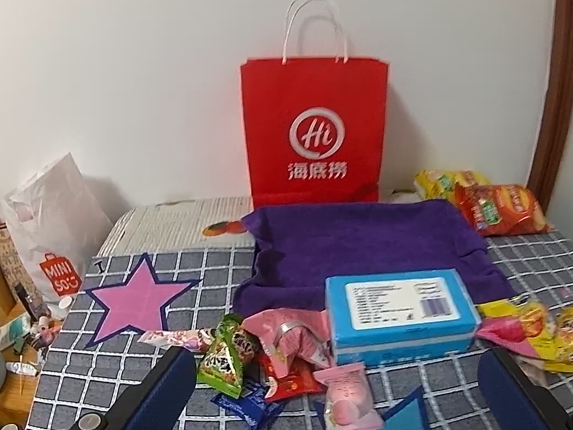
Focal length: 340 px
To photograph it on a seamless paper sweep, which of the blue box at x=387, y=318 or the red paper bag at x=314, y=115 would need the shorter sheet?
Options: the blue box | the red paper bag
the blue box
If one sentence says the pink star is not left of centre and another says the pink star is not right of centre, which sentence is wrong, the first or the second?
Options: the second | the first
the first
If this image were split down the middle into two tiles, which tile would lack the pink star, right or left?
Options: left | right
right
